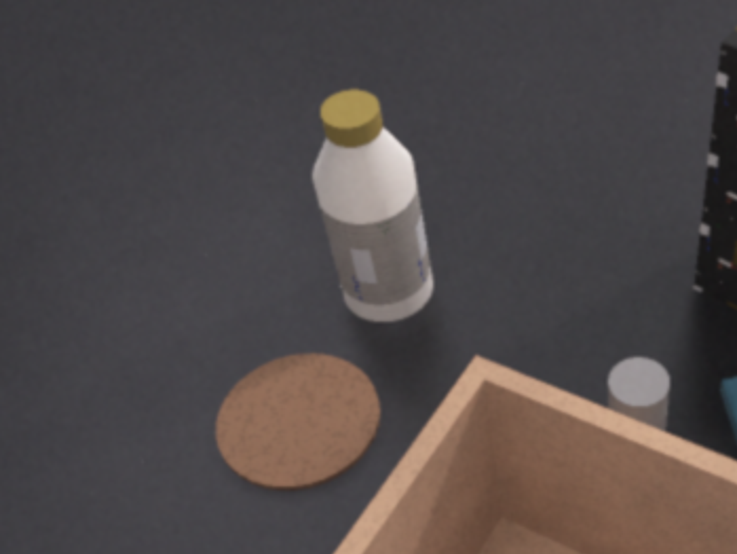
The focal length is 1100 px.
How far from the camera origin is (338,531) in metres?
0.567

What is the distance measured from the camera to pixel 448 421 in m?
0.457

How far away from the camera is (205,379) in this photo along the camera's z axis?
0.651 meters

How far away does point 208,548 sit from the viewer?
57.4 centimetres

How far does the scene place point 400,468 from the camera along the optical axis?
1.461ft

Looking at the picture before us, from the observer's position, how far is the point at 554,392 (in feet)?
1.504
